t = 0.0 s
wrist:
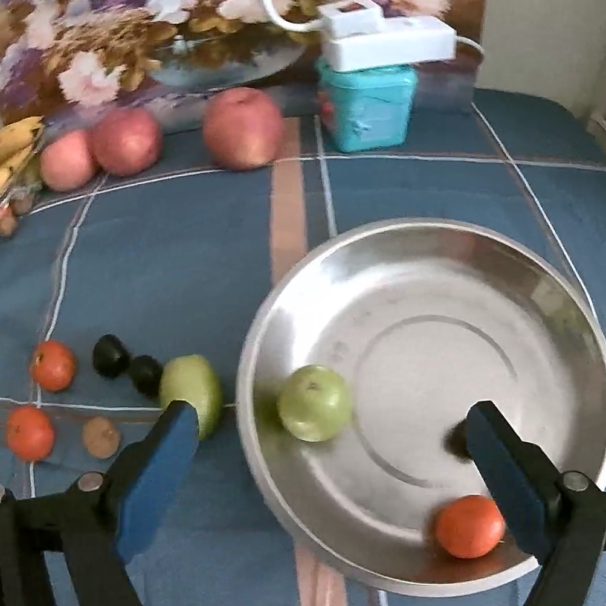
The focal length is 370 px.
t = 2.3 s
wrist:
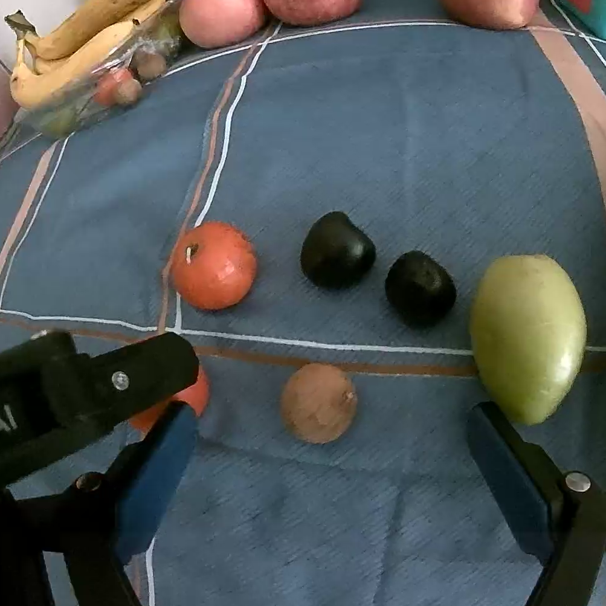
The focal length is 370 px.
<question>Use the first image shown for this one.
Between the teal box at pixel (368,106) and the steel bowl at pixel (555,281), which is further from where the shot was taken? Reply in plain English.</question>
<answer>That's the teal box.</answer>
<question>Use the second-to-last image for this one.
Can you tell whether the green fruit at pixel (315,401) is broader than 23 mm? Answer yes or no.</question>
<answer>Yes.</answer>
